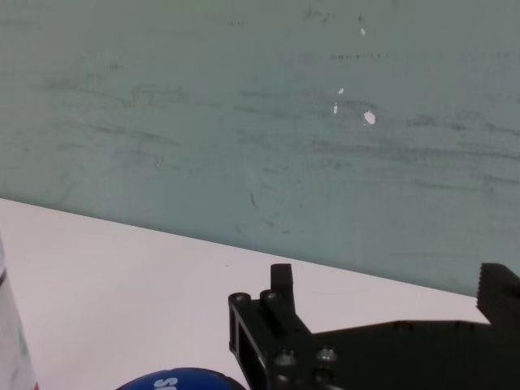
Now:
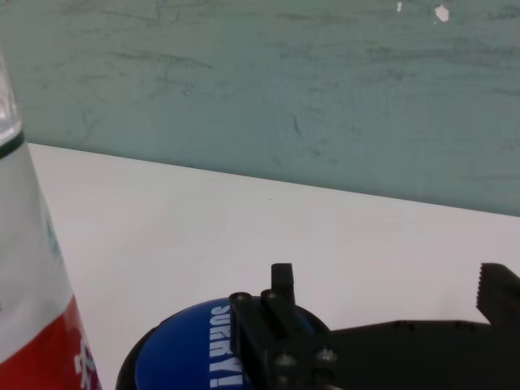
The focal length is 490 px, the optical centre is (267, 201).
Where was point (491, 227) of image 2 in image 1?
[415, 298]
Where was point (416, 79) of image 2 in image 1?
[351, 168]
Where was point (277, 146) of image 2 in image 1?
[236, 216]
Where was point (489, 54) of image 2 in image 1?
[408, 152]
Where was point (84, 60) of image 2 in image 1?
[65, 130]
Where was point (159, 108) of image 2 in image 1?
[132, 176]
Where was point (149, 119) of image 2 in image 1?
[123, 186]
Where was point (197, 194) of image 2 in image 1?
[162, 259]
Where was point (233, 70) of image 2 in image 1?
[198, 149]
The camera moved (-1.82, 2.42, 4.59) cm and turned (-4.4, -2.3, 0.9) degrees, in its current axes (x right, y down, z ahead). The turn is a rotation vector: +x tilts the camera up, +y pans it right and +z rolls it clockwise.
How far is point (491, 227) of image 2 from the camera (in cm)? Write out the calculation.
In image 1: (415, 298)
Lens distortion: small
Corrected for the turn = (415, 298) rotated by (4.4, 2.3, -0.9) degrees = (436, 258)
Parallax in x = 436 - 491 = -55 px
Pixels from centre = 436 - 267 = 169 px
Depth = (focal length * move right - pixels from centre * move ahead) / parallax = (490 * (-1.82) - 169 * 4.59) / (-55) = (-891.8 - 775.71) / (-55) = -1667.51 / (-55) = 30.3 cm
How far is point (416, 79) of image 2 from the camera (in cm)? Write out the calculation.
In image 1: (351, 168)
Lens distortion: small
Corrected for the turn = (351, 168) rotated by (4.4, 2.3, -0.9) degrees = (371, 128)
Parallax in y = 128 - 79 = 49 px
Pixels from centre = 128 - 201 = -73 px
Depth = (focal length * move down - pixels from centre * move ahead) / parallax = (490 * 2.42 - (-73) * 4.59) / 49 = (1185.8 - (-335.07)) / 49 = 1520.87 / 49 = 31.0 cm
